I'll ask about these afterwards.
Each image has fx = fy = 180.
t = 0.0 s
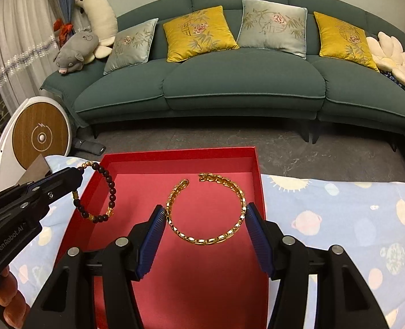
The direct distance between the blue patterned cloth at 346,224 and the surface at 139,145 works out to 103 cm.
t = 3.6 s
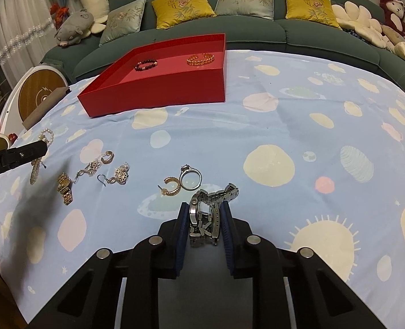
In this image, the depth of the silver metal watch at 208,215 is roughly 12 cm.
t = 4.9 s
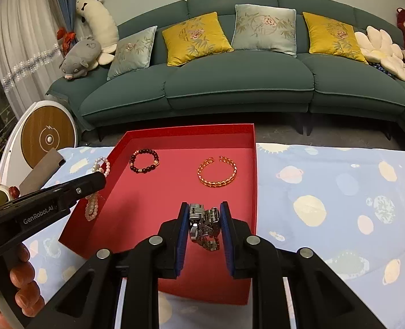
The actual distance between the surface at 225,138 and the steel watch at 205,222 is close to 20 cm.
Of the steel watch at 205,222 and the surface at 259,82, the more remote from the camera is the surface at 259,82.
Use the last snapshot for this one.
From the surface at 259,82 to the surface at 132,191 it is 65 cm.
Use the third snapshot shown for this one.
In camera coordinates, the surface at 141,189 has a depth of 27 cm.
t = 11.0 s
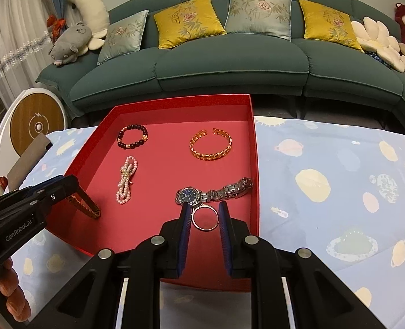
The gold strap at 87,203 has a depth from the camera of 17 cm.
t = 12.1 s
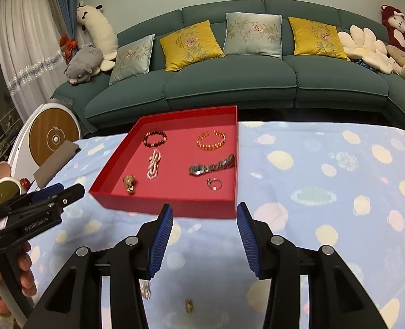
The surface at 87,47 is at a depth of 100 cm.
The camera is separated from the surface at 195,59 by 102 cm.
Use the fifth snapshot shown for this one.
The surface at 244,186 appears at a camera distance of 26 cm.
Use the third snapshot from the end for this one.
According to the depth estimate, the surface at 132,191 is 27 cm from the camera.
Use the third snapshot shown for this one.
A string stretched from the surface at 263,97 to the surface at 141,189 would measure 64 cm.
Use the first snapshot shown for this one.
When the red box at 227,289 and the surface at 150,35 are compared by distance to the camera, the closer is the red box at 227,289.
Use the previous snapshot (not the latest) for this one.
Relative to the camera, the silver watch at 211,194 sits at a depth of 18 cm.
